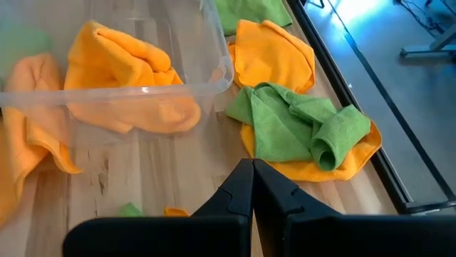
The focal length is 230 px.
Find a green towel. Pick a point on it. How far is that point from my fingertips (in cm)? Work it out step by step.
Where the fingertips would meet: at (254, 167), depth ≈ 10.9 cm
Green towel: at (306, 131), depth ≈ 38.5 cm
Ahead = object depth - fingertip depth = 38.5 - 10.9 = 27.6 cm
Right of the fingertips ≈ 11.3 cm
Down from the fingertips ≈ -1.3 cm
Total distance = √(ahead² + right² + down²) = √(27.6² + 11.3² + (-1.3)²) = 29.9 cm
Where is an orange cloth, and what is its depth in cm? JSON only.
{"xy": [273, 59], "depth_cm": 46.9}
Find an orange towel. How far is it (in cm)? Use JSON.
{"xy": [115, 61], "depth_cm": 32.2}
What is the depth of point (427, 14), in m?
2.666
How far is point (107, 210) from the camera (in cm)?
31.2
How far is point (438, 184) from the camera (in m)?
1.533
